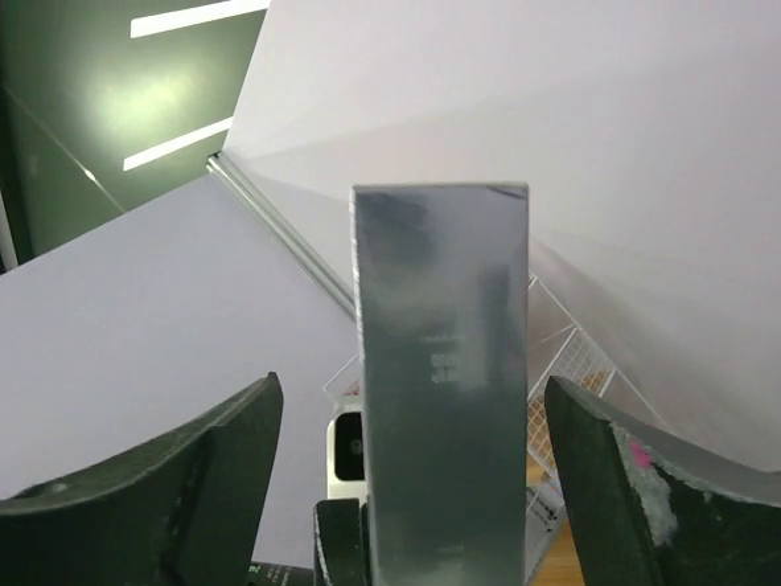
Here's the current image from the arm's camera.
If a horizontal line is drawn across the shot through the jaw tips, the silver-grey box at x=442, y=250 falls above it.
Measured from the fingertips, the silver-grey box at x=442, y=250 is 5.2 centimetres away.
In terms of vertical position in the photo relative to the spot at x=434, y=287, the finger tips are further down.
